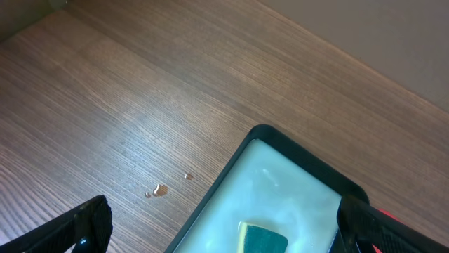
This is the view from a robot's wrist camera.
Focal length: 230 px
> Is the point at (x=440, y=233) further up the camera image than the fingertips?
No.
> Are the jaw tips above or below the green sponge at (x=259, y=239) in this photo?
The jaw tips appear above the green sponge at (x=259, y=239) in the photo.
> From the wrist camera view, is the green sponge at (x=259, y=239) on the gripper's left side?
No.
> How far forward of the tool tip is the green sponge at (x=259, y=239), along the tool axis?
Close to 112 mm.
